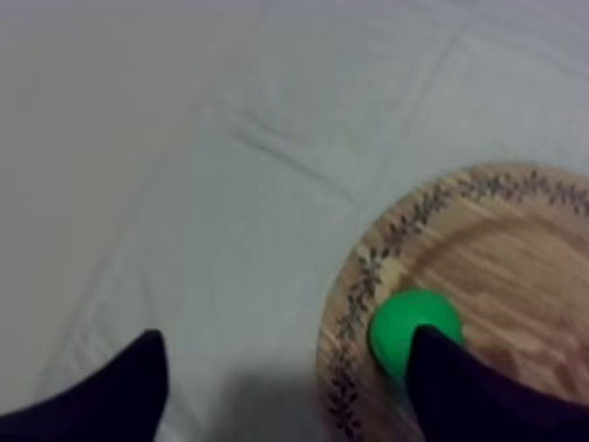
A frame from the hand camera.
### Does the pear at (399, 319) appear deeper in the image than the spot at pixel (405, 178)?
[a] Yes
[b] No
[b] No

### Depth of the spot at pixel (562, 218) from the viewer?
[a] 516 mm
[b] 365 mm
[b] 365 mm

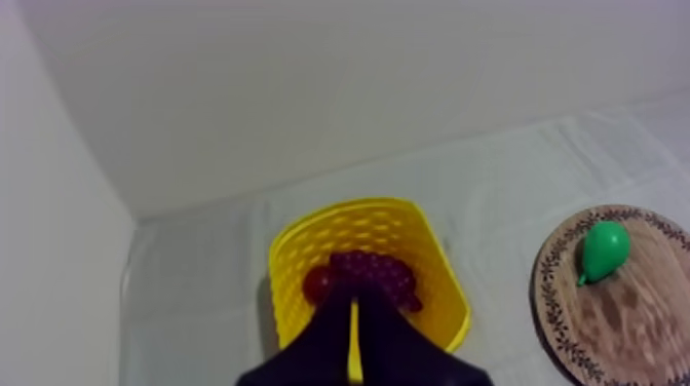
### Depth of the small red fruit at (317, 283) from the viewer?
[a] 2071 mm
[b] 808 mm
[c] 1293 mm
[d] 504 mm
[d] 504 mm

